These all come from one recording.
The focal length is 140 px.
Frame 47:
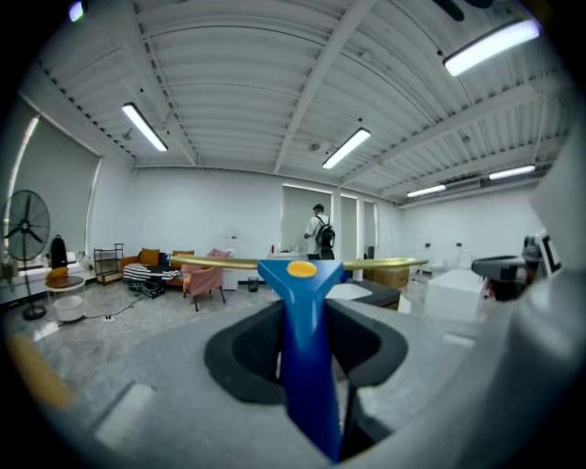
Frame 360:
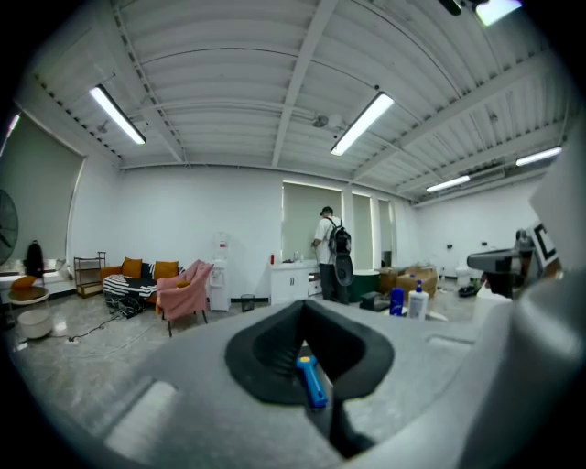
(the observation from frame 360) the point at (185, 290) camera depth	1.11 metres
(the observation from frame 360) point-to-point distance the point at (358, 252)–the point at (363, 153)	2.05 metres
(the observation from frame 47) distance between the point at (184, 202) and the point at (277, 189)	1.95 metres
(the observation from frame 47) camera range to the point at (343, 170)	2.91 metres
